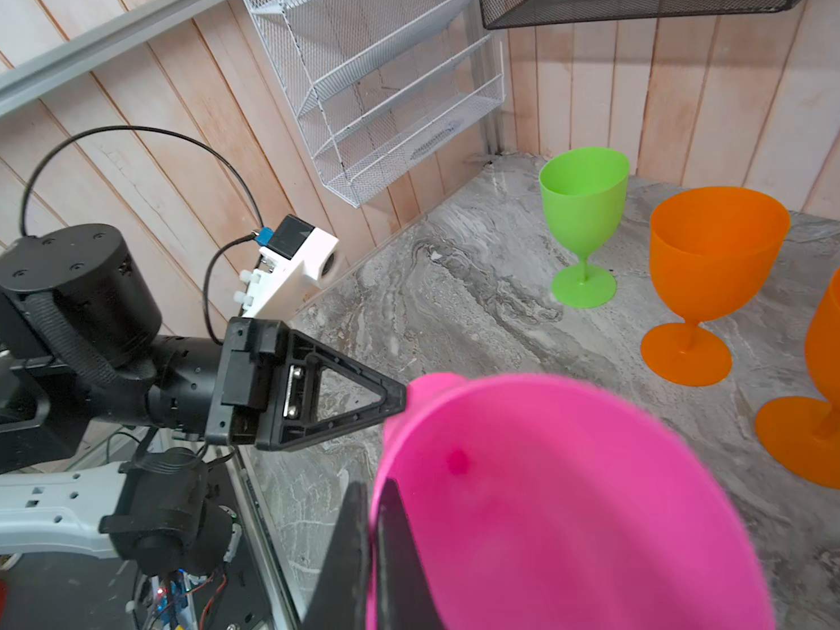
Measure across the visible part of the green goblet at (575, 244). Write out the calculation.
Real size ≈ 18.3 cm
Opposite edges: (569, 305), (587, 148)
Size in pixels = √((587 - 569)² + (305 - 148)²) = 158 px
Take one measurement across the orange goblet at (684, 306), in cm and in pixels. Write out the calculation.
Real size ≈ 18.3 cm
Opposite edges: (657, 373), (735, 187)
Size in pixels = √((735 - 657)² + (373 - 187)²) = 202 px
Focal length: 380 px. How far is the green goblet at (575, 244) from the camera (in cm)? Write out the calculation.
Depth = focal length · real size / size in pixels = 380 · 18.3 / 158 = 44.0 cm
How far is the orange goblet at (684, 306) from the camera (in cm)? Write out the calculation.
Depth = focal length · real size / size in pixels = 380 · 18.3 / 202 = 34.4 cm
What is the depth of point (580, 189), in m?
0.443
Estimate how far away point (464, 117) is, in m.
0.626
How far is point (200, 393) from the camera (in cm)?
22.3
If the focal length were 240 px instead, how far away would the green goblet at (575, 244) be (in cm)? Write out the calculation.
Depth = focal length · real size / size in pixels = 240 · 18.3 / 158 = 27.8 cm
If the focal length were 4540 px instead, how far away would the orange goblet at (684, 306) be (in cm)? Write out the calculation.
Depth = focal length · real size / size in pixels = 4540 · 18.3 / 202 = 411.3 cm
